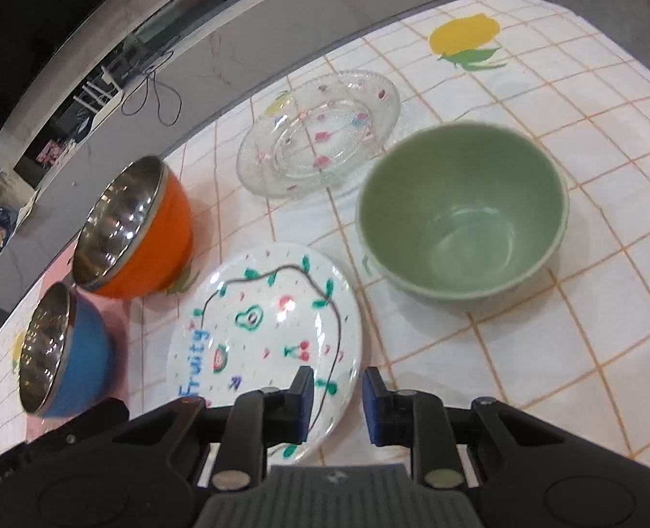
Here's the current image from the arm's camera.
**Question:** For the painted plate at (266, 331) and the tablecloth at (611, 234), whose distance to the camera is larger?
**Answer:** The painted plate

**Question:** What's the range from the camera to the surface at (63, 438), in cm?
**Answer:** 12.4 cm

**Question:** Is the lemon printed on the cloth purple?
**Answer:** No, the printed lemon is yellow with green leaves.

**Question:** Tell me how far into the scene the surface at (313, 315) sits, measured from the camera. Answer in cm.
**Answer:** 21.9 cm

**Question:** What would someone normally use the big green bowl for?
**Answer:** It's normally used for holding, mixing or serving food.

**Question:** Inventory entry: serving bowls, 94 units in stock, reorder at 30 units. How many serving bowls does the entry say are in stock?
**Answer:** The entry lists 94 units in stock.

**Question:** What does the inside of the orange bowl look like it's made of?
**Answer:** Shiny metal, likely stainless steel

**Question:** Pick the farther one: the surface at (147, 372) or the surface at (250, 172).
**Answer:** The surface at (250, 172)

